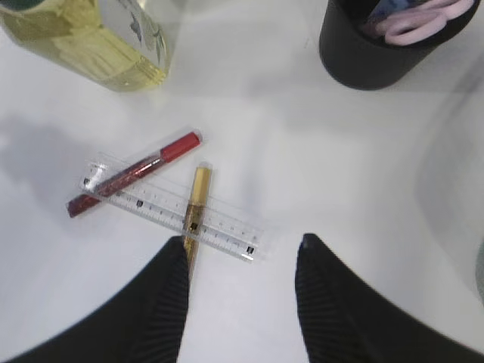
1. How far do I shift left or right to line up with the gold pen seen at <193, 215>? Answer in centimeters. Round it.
Left: 4 centimetres.
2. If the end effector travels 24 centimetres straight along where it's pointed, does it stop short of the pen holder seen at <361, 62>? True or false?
False.
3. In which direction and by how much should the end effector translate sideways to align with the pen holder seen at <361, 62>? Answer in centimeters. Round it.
Right: 8 centimetres.
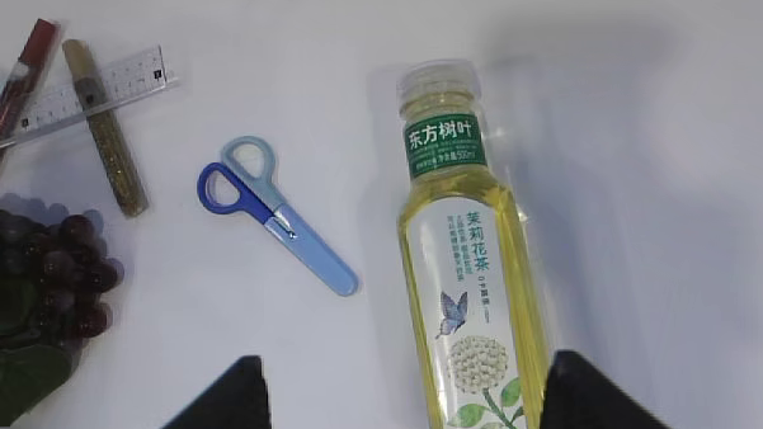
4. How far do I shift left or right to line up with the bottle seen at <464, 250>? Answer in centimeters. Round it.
Right: 3 centimetres.
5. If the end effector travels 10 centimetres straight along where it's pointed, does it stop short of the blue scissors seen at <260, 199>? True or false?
True.
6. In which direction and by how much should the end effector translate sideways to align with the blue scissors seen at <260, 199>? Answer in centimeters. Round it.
Left: 8 centimetres.
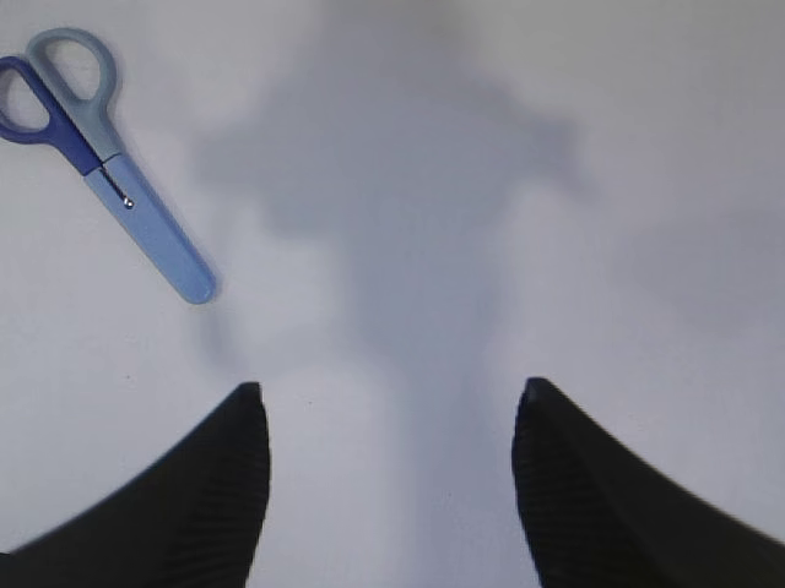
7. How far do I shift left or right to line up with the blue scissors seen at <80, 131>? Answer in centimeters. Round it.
Left: 12 centimetres.
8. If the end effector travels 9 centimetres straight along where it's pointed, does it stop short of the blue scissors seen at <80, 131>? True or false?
True.
